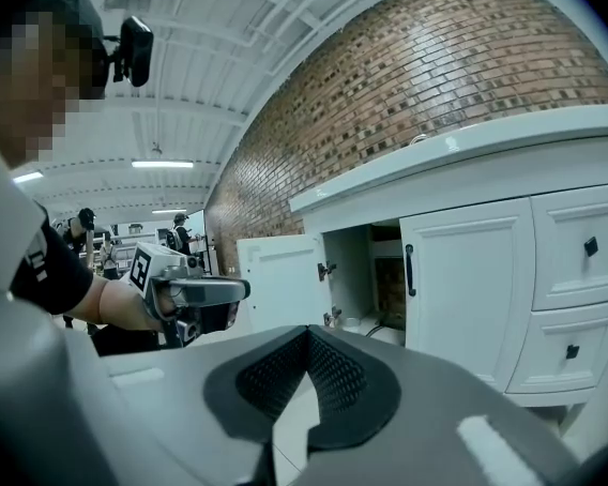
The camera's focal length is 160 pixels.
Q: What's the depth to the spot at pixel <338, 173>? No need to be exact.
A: That's 99 centimeters.
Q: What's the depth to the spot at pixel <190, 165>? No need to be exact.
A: That's 267 centimeters.
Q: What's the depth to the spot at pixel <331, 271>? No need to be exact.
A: That's 58 centimeters.
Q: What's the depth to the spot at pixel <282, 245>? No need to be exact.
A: That's 46 centimeters.
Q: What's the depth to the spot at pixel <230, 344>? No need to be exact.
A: That's 7 centimeters.
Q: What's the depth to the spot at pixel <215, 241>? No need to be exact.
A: That's 358 centimeters.
